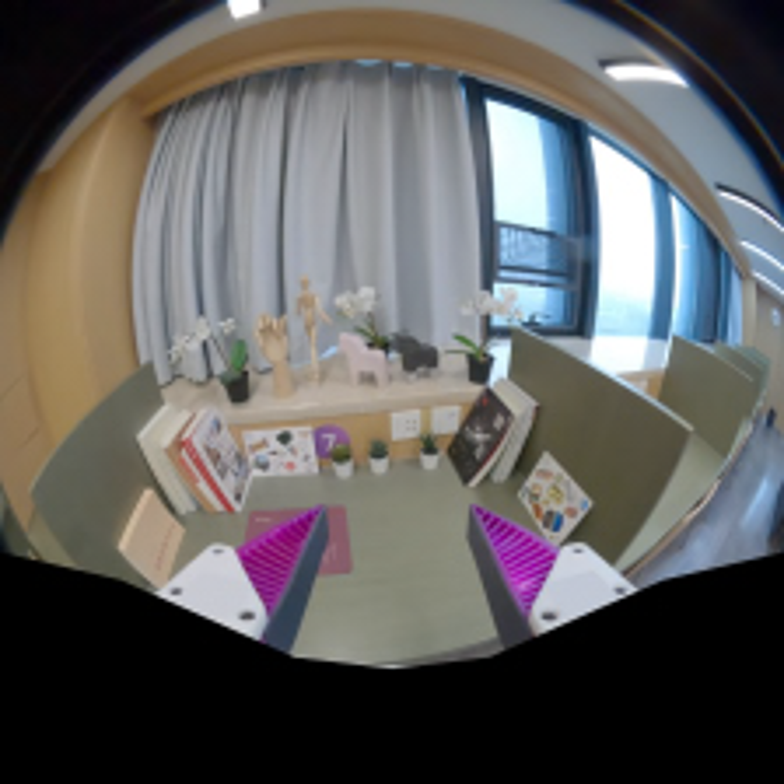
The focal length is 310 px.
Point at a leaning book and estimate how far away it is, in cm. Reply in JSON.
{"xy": [183, 449], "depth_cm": 62.4}
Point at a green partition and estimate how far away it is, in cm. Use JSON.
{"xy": [603, 428], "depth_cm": 50.4}
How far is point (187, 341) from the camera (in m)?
0.706
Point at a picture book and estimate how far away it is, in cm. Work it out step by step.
Pixel: (484, 432)
Opposite edges: (460, 479), (499, 400)
Size in the image = sqrt((499 - 460)^2 + (479 - 400)^2) = 88 px
True size: about 24.9 cm
Distance = focal length * true size / size in the image = 310 * 24.9 / 88 = 87.7 cm
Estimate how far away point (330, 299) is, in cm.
109.8
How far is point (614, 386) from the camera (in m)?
0.472
